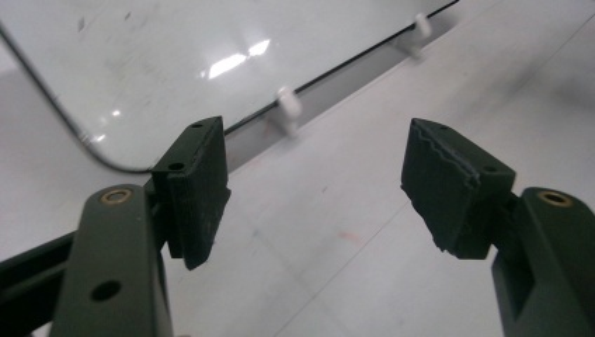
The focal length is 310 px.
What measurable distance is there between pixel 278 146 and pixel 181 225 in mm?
149

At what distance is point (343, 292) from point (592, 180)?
219 millimetres

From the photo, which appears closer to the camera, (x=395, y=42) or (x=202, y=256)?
(x=202, y=256)

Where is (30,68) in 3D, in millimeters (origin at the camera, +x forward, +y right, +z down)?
(143, -127, -48)

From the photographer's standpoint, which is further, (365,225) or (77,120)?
(365,225)

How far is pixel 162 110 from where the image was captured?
0.172m

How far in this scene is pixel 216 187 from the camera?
0.099 m

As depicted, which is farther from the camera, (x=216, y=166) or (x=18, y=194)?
(x=18, y=194)

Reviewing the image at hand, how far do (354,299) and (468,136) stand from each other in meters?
0.166

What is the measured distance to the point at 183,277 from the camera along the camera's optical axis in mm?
165

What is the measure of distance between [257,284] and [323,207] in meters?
0.063

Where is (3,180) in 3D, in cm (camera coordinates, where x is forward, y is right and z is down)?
(19.2, -18.6, 0.7)

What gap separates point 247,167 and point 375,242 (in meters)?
0.097

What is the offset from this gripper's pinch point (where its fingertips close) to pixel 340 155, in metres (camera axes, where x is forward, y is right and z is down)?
(0.117, 0.027, -0.005)

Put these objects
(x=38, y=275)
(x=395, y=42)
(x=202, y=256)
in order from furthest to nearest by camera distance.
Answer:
(x=395, y=42) → (x=202, y=256) → (x=38, y=275)

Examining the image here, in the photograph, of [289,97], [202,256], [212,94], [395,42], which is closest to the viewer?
[202,256]

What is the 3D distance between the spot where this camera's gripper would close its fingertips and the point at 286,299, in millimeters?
94

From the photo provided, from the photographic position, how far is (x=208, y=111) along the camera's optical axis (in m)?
0.185

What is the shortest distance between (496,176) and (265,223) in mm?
136

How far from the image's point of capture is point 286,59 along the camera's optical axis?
0.213 meters

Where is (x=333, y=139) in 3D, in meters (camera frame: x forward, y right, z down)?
(0.233, 0.027, -0.022)

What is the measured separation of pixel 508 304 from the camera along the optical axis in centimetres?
7.0

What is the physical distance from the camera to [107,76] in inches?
6.25

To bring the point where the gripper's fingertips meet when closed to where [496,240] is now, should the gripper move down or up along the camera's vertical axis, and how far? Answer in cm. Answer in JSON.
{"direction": "down", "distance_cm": 2.4}

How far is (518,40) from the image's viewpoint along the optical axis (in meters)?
0.341

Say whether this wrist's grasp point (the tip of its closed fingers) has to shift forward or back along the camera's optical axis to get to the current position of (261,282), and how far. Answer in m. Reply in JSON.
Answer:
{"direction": "forward", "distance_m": 0.060}

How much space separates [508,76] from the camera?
30.0 cm
